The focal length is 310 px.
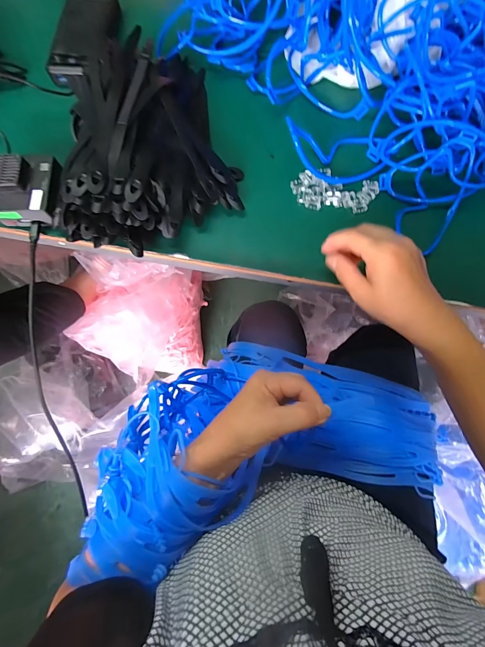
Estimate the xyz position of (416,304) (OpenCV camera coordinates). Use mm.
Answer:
(152, -16, 271)

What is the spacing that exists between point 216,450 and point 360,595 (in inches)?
5.94

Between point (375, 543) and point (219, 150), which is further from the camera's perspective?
point (219, 150)

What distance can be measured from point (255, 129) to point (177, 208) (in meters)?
0.171

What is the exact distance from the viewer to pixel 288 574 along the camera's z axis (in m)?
0.253

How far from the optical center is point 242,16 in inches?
17.79

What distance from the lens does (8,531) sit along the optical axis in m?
0.960

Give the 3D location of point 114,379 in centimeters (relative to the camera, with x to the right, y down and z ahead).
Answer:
(-39.9, 17.6, 97.1)

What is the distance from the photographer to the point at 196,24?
0.415 meters

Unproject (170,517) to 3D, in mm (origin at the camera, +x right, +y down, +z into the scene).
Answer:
(-64, 172, 276)

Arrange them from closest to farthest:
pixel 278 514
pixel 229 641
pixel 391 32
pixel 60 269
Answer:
pixel 229 641 < pixel 278 514 < pixel 391 32 < pixel 60 269

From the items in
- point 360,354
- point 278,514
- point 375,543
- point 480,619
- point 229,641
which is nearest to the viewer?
point 229,641

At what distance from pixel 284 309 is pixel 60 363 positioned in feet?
2.346

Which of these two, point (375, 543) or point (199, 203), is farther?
point (199, 203)

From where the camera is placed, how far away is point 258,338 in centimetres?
55.4

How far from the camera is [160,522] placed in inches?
10.96

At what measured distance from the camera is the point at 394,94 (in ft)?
1.257

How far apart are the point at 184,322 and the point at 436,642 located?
78.2 centimetres

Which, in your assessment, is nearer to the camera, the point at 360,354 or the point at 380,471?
the point at 380,471

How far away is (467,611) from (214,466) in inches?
8.50

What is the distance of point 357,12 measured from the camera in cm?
39.7

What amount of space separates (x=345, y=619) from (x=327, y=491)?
0.154 meters

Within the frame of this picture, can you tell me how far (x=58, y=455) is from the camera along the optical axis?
0.938 metres
